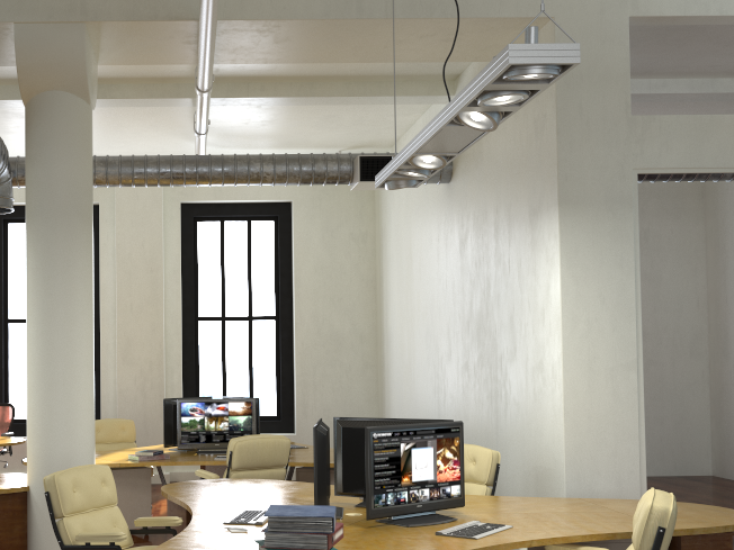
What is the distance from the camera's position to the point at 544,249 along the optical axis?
310 inches

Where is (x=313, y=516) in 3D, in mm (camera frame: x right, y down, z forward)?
(-234, 1071, 4396)

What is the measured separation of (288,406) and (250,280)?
6.22ft

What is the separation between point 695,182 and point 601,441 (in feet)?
28.6

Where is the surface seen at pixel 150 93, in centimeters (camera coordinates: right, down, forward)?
(-214, -180, 980)

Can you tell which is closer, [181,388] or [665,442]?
[181,388]

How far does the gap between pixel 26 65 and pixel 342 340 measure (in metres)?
7.81

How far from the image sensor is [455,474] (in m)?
5.97

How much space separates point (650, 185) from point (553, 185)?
7.95m

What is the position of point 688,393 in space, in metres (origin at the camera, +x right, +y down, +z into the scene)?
(4.45, 1.69, 15.02)

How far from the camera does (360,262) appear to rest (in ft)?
47.1

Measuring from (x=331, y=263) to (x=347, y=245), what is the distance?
339 millimetres

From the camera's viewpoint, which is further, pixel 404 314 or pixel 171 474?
pixel 171 474

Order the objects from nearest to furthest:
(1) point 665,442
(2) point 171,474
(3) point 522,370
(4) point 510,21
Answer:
(4) point 510,21 → (3) point 522,370 → (2) point 171,474 → (1) point 665,442

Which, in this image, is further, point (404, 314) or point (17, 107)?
point (404, 314)

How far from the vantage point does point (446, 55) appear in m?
8.48

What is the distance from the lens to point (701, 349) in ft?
49.6

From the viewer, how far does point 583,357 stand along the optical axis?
753 cm

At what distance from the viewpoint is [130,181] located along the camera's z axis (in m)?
9.87

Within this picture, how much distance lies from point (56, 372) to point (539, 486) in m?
3.78

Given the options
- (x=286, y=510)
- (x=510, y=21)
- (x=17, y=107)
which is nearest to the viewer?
(x=286, y=510)

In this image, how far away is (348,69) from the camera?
384 inches

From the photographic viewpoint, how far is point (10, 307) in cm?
1954
